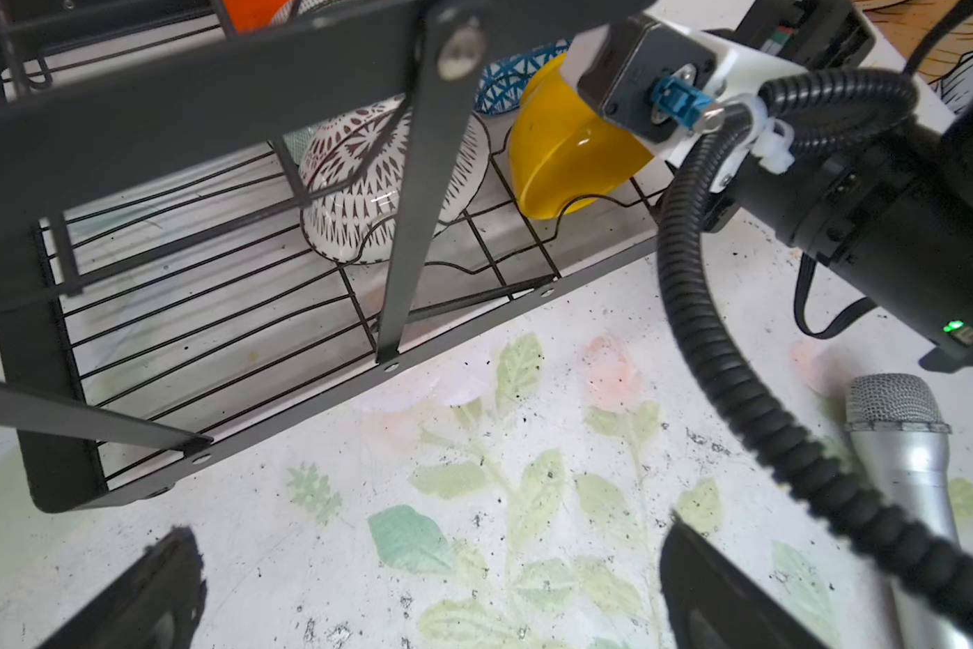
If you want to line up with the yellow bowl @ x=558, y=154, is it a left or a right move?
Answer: Right, no doubt.
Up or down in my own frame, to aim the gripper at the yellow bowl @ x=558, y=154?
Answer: Move the gripper up.
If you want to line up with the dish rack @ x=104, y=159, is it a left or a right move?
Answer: Left, no doubt.
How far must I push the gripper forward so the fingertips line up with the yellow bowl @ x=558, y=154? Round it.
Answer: Around 19 cm to go.
